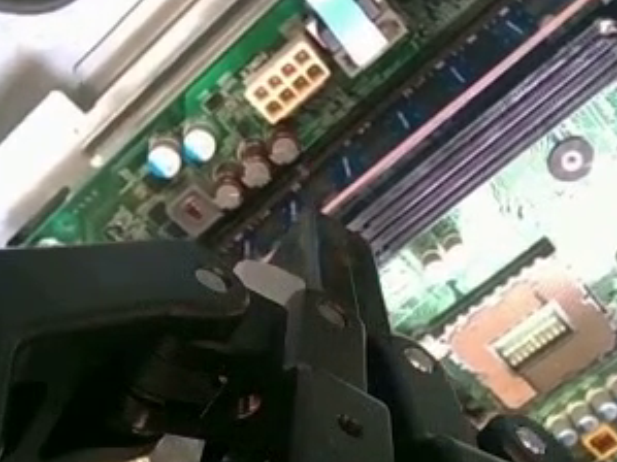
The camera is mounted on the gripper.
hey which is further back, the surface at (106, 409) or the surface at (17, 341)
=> The surface at (106, 409).
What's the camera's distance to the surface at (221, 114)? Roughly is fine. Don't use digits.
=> Twenty centimetres.
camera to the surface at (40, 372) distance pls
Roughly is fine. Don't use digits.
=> Nine centimetres.
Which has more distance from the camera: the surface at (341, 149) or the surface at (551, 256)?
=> The surface at (551, 256).
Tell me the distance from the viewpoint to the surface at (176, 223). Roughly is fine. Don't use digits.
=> Twenty-one centimetres.
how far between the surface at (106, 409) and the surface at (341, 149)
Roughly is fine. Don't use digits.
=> Eleven centimetres.
